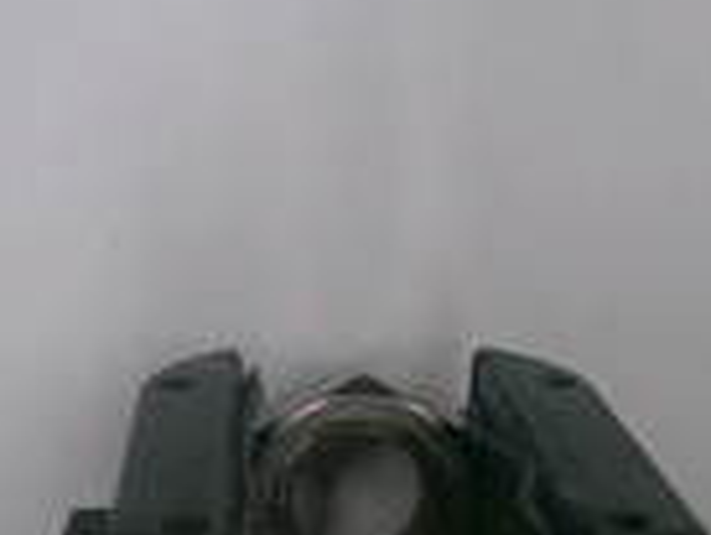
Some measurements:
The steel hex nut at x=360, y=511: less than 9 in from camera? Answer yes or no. yes
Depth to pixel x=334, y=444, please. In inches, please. ~3.6 in
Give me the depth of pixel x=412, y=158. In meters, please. ~0.111 m
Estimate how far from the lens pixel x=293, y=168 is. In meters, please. ~0.110 m
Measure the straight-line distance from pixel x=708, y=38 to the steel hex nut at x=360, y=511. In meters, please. ~0.057 m
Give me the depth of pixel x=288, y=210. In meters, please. ~0.110 m
